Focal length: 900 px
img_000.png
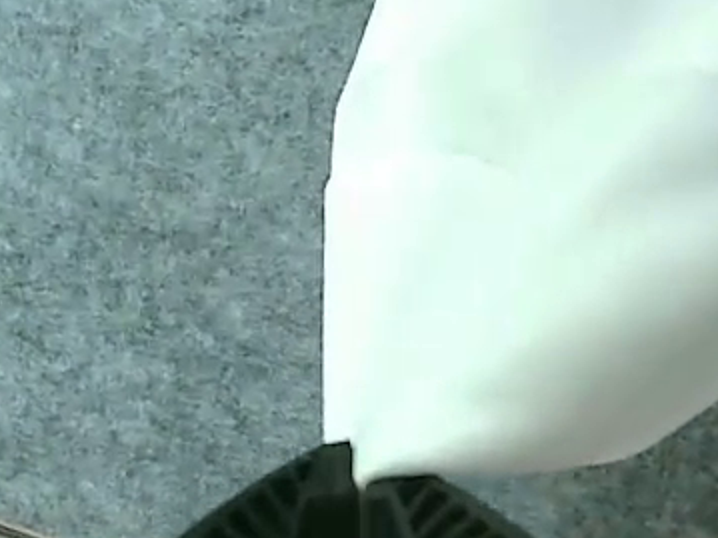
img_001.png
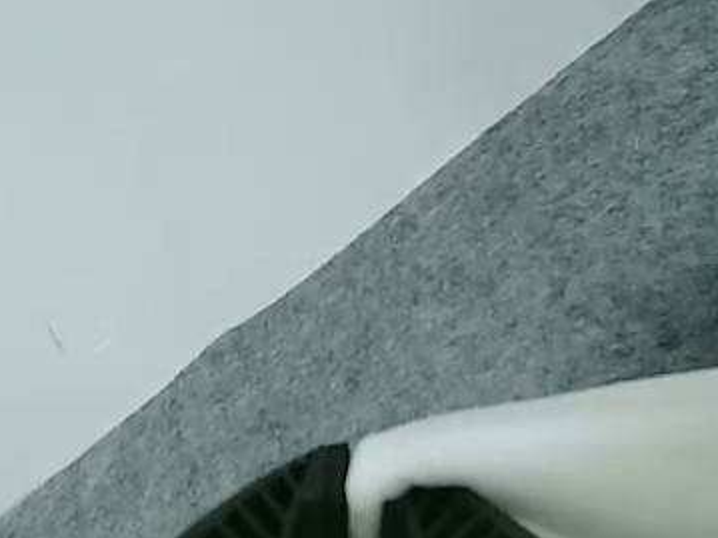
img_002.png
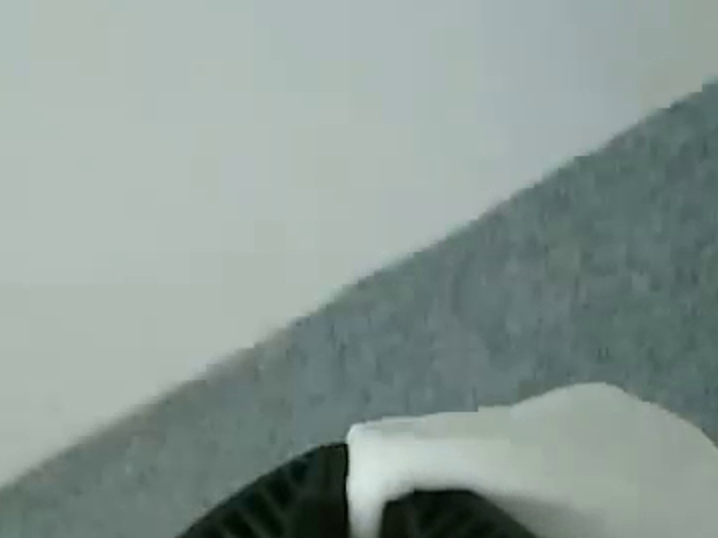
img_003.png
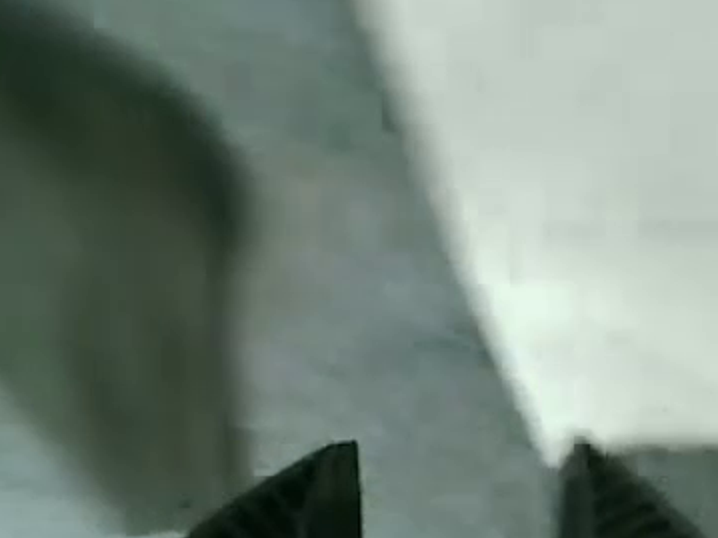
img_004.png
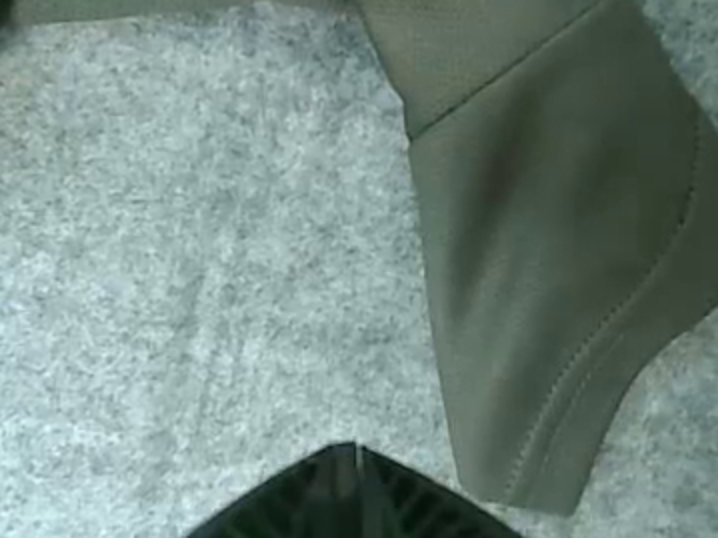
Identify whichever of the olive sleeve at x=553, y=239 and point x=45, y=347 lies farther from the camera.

Point x=45, y=347.

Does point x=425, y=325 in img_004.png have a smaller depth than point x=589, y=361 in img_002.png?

Yes.

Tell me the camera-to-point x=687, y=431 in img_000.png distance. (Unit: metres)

0.202 meters.

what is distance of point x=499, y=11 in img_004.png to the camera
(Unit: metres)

0.166 meters.

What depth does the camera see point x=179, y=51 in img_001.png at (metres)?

0.272 meters.

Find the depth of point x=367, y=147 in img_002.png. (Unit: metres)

0.485 meters.

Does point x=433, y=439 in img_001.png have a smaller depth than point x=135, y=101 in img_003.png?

Yes.

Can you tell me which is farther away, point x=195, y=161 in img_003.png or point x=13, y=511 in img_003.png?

Point x=13, y=511 in img_003.png.

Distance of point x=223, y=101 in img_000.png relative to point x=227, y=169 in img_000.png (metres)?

0.017 meters.

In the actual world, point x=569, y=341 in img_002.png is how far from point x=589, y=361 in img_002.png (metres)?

0.017 meters.

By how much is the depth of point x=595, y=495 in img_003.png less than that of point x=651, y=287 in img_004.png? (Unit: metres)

0.072 meters.

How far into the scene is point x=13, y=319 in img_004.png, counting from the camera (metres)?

0.212 meters.

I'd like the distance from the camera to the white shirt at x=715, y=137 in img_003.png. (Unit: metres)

0.185 meters.

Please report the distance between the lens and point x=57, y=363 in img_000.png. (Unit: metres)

0.261 meters.

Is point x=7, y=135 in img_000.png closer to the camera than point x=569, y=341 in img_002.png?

Yes.

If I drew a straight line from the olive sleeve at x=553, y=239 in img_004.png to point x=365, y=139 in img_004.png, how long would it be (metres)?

0.048 meters.

